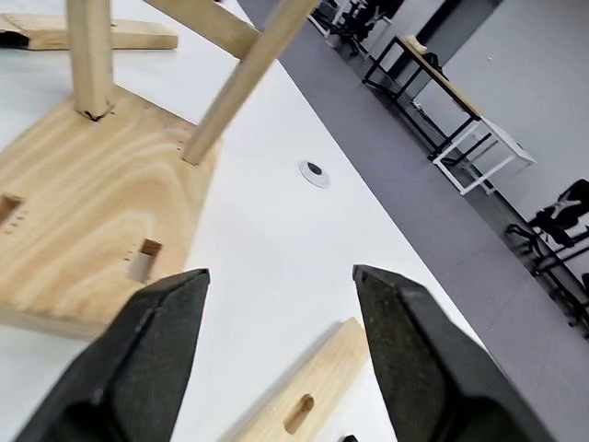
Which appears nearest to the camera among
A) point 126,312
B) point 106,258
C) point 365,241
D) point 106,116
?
point 126,312

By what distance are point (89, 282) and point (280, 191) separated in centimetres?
23.9

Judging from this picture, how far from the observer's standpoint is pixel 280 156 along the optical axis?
1.294 ft

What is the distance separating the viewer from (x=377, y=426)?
8.92 inches

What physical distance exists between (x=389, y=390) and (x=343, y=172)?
1.373 ft

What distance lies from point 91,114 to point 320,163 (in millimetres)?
304

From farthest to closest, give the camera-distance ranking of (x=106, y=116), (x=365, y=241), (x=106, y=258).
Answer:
(x=365, y=241)
(x=106, y=116)
(x=106, y=258)

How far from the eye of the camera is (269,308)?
24.5 cm

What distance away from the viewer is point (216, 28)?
18.2cm

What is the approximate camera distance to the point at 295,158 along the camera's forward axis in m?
0.409

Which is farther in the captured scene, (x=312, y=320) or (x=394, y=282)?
(x=312, y=320)

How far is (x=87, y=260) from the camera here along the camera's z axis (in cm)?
15.2

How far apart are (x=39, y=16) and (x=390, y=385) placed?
0.440 m

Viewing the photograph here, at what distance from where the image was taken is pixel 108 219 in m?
0.169

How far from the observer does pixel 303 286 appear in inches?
10.99

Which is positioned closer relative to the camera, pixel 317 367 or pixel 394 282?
pixel 394 282

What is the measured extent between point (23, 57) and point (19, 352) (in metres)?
0.286

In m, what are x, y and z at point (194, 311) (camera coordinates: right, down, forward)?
(-0.030, 0.021, 0.088)

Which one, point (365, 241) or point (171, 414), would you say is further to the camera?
point (365, 241)

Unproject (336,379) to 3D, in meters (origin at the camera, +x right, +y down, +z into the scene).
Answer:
(0.037, 0.108, 0.224)

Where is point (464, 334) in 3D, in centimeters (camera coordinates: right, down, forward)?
(3.6, 1.9, 5.9)

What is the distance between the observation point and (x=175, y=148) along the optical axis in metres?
0.231
